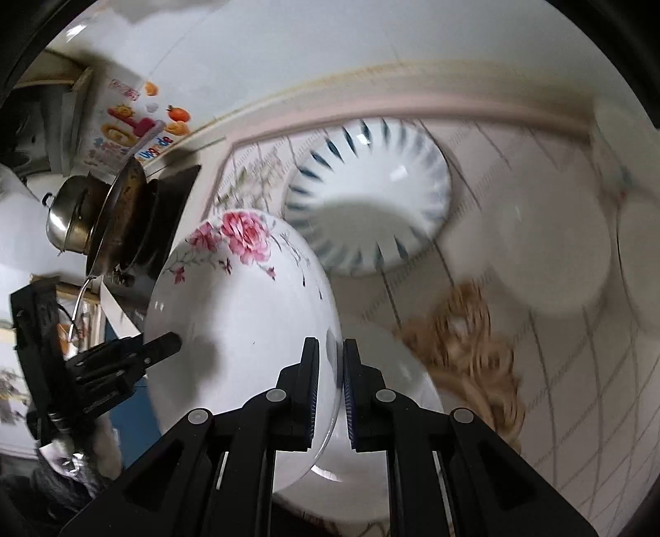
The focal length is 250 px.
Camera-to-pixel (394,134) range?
~24.3 cm
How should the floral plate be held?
Gently but firmly by the rim
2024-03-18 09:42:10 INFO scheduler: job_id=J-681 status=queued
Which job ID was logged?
J-681
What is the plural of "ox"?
Oxen
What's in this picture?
A black gripper is at a white floral plate above a table with other dishes, with a stove and cookware off to the side.
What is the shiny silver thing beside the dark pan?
It is a metal cooking pot.
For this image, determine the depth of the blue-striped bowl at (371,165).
~26.6 cm
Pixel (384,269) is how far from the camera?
~23.7 cm
